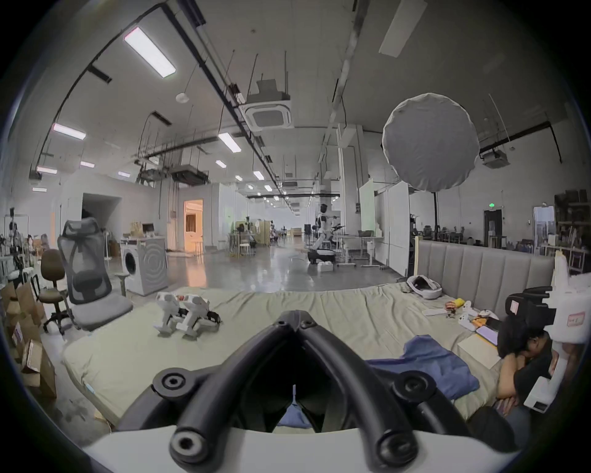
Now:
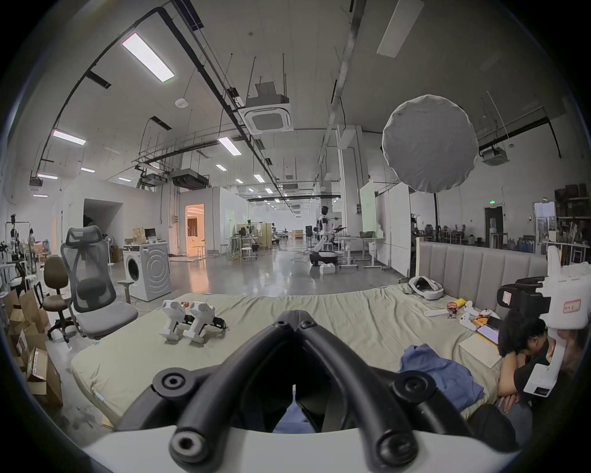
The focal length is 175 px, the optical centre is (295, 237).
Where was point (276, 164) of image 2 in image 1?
[276, 162]
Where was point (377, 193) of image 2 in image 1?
[376, 193]
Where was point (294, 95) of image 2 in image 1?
[295, 92]
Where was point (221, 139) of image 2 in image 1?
[221, 136]
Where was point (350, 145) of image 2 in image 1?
[350, 144]
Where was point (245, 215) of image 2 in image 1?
[244, 211]
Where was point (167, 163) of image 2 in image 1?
[166, 158]
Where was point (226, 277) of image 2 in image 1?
[224, 273]
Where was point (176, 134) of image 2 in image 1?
[176, 129]
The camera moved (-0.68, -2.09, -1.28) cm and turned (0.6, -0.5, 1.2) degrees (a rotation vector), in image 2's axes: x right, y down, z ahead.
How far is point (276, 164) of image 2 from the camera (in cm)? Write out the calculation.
Same point in image 1: (276, 162)
Lens distortion: small
Without the rotation = (276, 162) rotated by (-0.6, 0.5, -1.2) degrees = (276, 165)
Disparity in y = 165 - 164 = 1 px, too small to triangulate
Depth by eye ~ 844.9 cm
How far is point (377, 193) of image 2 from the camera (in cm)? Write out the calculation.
Same point in image 1: (376, 193)
Lens distortion: too large to triangulate
Depth by eye ~ 434.7 cm
